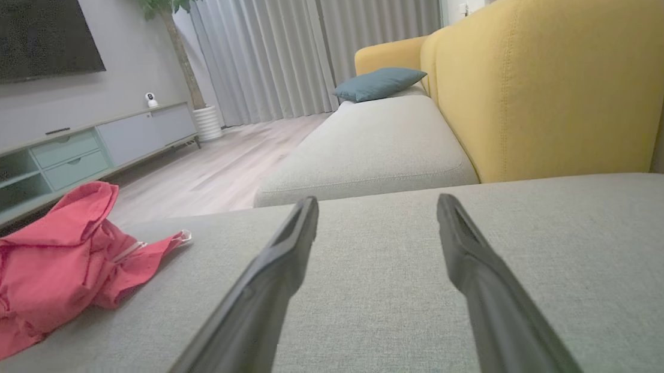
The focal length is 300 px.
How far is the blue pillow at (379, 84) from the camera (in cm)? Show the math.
True span ≈ 53.2 cm
Endpoints: (339, 97), (421, 71)
Span in the image = √((421 − 339)² + (97 − 71)²) = 86 px
Distance = focal length × true span / span in the image = 300 × 53.2 / 86 = 185.6 cm
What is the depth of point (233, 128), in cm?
399.5
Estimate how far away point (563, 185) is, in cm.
45.1
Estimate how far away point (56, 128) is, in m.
2.082
